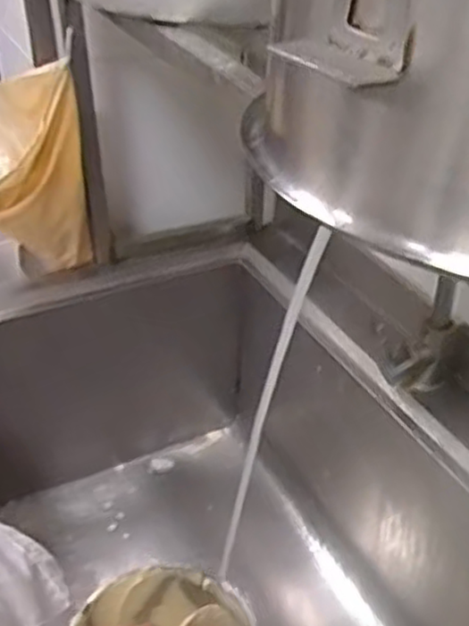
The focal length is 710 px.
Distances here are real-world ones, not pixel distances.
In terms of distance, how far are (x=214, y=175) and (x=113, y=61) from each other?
26.2 centimetres

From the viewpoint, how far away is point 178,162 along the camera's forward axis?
4.053 feet

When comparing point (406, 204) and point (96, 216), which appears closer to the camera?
point (406, 204)

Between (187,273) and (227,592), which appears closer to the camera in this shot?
(227,592)

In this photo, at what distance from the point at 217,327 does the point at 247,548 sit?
402 millimetres

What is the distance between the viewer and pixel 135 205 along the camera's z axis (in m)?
1.30

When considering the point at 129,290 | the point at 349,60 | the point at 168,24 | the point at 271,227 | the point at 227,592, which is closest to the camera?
the point at 349,60

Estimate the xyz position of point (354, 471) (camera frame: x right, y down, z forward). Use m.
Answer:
(0.201, 0.266, 1.158)

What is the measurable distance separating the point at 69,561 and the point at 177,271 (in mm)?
500

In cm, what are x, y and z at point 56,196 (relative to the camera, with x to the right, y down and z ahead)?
(-24.1, -15.6, 101.0)

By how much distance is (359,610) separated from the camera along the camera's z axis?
3.561 ft

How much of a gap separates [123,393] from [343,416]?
383 millimetres

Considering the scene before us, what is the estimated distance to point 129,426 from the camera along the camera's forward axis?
1.27m

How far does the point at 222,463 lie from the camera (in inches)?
51.95

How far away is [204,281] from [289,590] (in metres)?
0.54

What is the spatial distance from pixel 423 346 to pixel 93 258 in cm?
54.8

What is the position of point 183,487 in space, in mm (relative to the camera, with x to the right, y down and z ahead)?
(-93, 319, 1271)

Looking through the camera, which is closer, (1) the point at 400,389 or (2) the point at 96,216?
(1) the point at 400,389

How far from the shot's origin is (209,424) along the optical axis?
1.36 metres

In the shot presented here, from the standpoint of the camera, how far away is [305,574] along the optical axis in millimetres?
1162

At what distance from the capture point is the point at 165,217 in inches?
51.45

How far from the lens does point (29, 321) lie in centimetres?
105.6

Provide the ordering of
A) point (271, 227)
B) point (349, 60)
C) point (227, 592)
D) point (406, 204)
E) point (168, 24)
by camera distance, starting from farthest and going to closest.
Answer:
point (271, 227)
point (227, 592)
point (168, 24)
point (406, 204)
point (349, 60)
